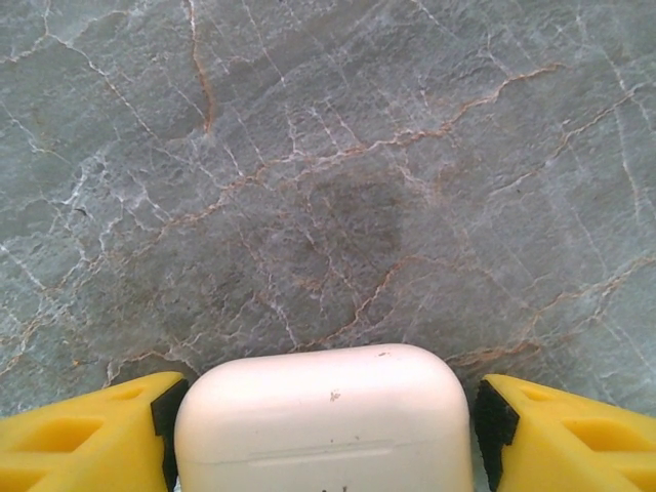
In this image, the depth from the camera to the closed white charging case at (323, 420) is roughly 2.8 inches.
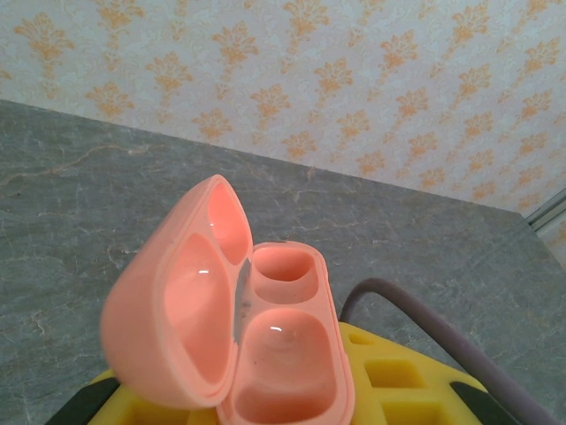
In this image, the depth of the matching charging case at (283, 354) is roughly 2.6 inches.
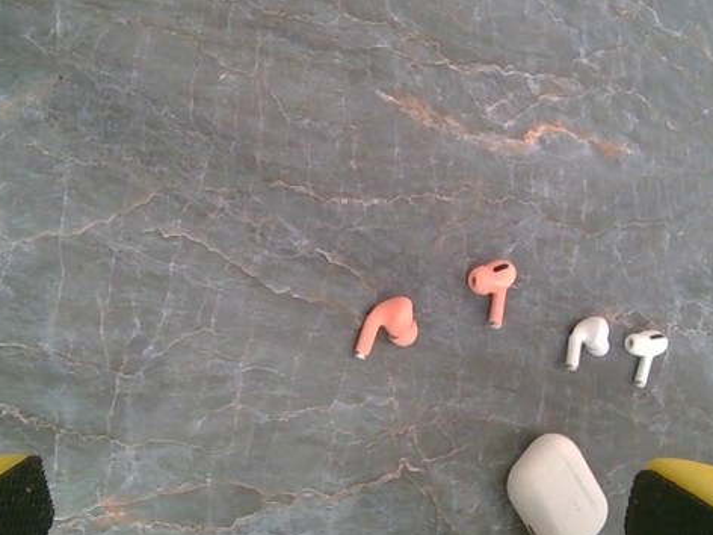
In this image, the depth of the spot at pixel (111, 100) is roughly 8.2 inches.
